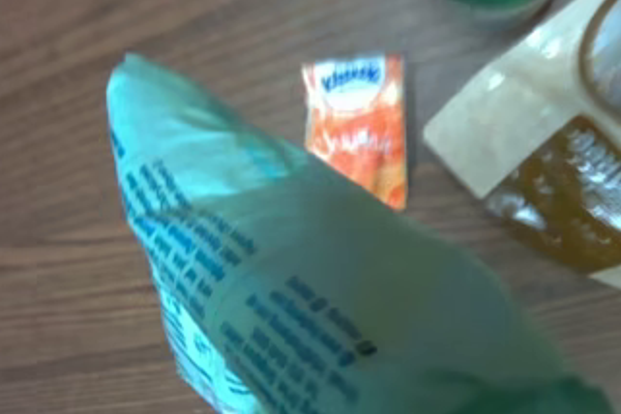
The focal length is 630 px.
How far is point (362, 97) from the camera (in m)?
0.302
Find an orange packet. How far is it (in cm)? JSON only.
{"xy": [354, 88], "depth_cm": 30.2}
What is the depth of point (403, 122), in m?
0.305
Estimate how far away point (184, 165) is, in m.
0.097
